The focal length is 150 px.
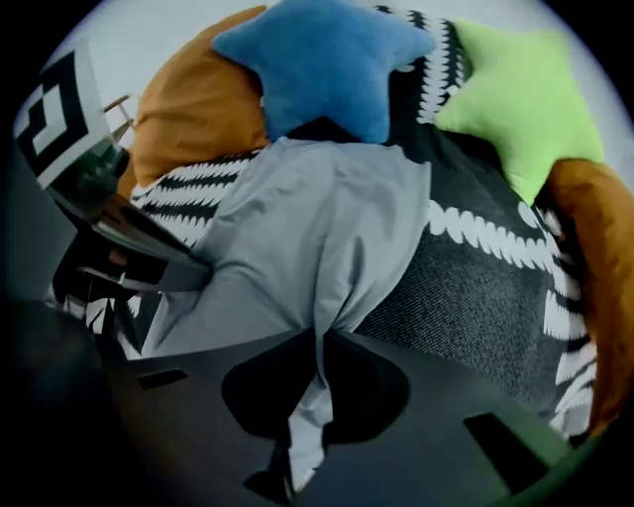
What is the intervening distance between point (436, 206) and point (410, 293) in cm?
10.7

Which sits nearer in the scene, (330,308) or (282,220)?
(330,308)

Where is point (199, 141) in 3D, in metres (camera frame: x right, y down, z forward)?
(-0.244, -0.231, 0.218)

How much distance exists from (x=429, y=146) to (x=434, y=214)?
0.509 ft

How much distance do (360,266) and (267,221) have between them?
0.327 feet

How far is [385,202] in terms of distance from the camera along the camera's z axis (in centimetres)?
13.5

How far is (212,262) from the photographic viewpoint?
14.4 cm

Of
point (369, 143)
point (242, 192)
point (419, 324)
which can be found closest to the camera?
point (419, 324)

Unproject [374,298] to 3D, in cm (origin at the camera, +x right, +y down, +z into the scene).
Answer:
(4.7, 3.7, 11.6)

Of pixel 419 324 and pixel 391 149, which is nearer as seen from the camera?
pixel 419 324

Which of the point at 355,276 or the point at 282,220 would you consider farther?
the point at 282,220

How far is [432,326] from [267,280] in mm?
144

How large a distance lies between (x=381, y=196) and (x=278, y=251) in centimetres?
11.4

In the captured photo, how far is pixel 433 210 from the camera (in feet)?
0.466

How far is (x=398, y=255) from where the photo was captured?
0.122m

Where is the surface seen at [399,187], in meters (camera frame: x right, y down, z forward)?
(0.087, -0.070, 0.141)

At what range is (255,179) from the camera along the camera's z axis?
6.86 inches

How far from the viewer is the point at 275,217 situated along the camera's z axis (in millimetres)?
148

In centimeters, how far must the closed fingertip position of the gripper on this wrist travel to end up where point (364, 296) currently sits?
4.8

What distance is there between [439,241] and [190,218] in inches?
12.73

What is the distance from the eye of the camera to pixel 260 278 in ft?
0.436

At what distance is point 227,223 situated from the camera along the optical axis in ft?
0.502

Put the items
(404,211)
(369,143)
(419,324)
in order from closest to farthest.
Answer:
(419,324)
(404,211)
(369,143)

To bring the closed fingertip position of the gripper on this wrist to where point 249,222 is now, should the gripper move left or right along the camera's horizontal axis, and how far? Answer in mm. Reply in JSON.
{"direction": "left", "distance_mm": 66}

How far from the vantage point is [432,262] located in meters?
0.113

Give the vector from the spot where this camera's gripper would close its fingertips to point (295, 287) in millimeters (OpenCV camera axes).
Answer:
(-13, -23, 23)
